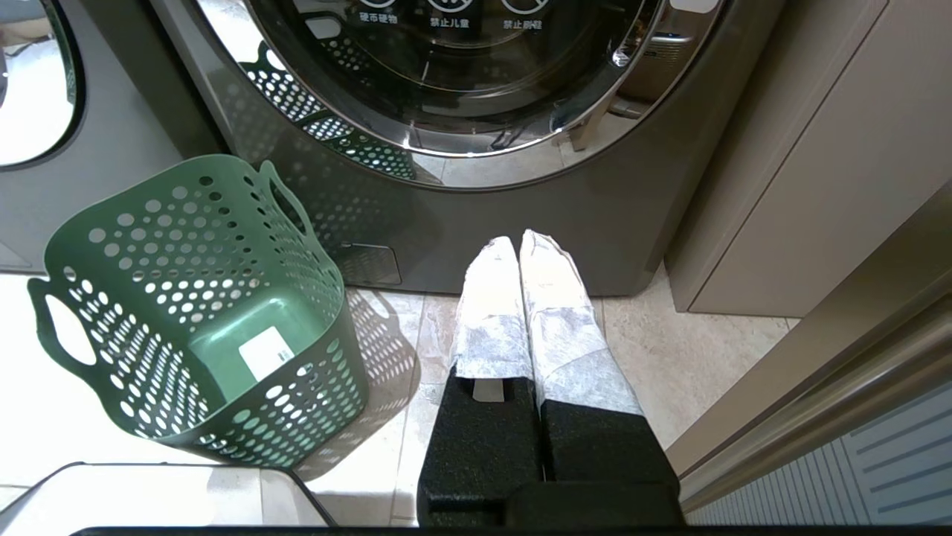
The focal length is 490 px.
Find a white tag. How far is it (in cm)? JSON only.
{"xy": [265, 352], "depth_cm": 83.4}
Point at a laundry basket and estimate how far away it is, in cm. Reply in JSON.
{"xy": [199, 285], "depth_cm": 79.6}
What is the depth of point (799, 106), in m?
0.539
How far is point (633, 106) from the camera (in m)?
0.551
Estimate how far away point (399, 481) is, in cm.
71.2
